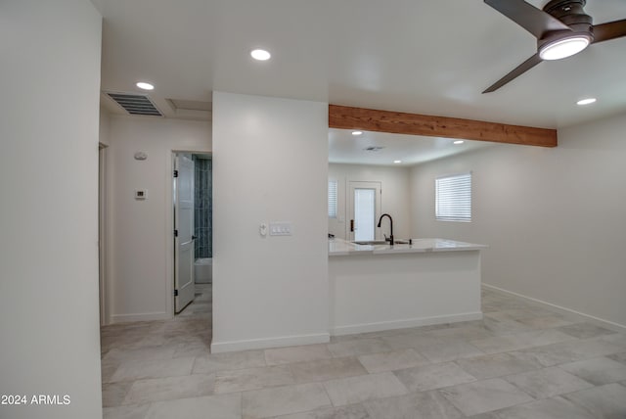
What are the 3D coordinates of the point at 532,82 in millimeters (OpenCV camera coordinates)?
(1936, -1117, 2426)

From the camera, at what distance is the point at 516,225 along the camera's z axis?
4383mm

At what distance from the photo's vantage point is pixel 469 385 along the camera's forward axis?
220 cm

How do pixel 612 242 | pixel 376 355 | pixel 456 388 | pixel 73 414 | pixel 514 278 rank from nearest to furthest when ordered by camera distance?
pixel 73 414
pixel 456 388
pixel 376 355
pixel 612 242
pixel 514 278

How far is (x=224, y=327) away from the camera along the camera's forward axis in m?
2.71

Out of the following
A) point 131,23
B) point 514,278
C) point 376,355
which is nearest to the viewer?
point 131,23

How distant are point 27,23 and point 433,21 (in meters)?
2.00

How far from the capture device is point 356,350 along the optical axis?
108 inches

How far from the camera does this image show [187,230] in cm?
412

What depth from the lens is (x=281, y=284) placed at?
283 centimetres

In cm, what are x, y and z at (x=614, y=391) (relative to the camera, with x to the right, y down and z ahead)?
(233, 140, 213)

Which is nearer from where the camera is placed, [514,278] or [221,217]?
[221,217]

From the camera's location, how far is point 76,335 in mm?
1354

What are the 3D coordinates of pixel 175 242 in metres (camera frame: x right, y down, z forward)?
(-1.83, 0.44, 3.67)

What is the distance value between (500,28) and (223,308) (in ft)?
10.1

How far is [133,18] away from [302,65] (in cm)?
112

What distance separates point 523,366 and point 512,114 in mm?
2687

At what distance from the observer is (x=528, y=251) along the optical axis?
4211mm

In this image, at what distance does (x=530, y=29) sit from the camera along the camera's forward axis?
141 cm

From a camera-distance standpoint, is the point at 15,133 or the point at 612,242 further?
the point at 612,242

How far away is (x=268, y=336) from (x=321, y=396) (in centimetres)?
92

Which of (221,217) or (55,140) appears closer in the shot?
(55,140)

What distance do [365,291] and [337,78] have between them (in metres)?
2.29
